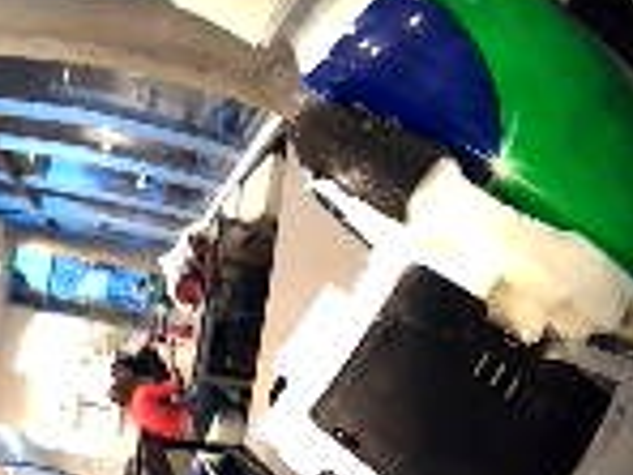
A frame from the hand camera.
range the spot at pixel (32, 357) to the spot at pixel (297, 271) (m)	6.19
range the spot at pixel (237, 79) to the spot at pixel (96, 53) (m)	0.72
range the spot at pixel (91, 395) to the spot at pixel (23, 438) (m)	5.64
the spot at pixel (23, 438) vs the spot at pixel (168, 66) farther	spot at pixel (168, 66)
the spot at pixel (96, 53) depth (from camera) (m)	1.28
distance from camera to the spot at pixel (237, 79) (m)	1.60
